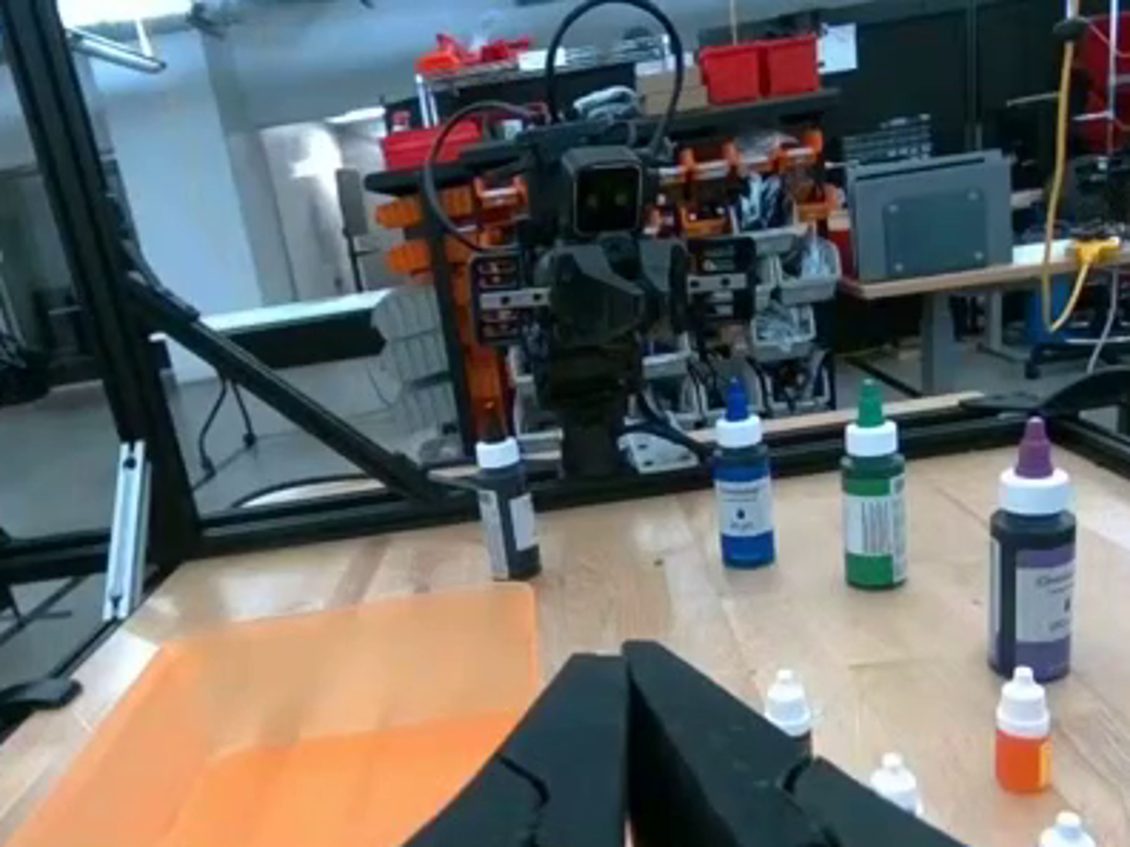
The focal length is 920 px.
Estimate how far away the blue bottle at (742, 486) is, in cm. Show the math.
Physical size ≈ 11.5 cm
Opposite edges: (737, 380), (747, 565)
Size in the image = √((747 − 737)² + (565 − 380)²) = 185 px
Depth = focal length × physical size / size in the image = 920 × 11.5 / 185 = 57.2 cm
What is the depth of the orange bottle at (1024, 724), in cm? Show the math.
Physical size ≈ 4.6 cm
Opposite edges: (1024, 668), (1024, 791)
Size in the image = 791 − 668 = 123 px
Depth = focal length × physical size / size in the image = 920 × 4.6 / 123 = 34.4 cm
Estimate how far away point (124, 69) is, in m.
4.45
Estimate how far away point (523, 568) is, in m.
0.62
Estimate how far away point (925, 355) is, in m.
2.44
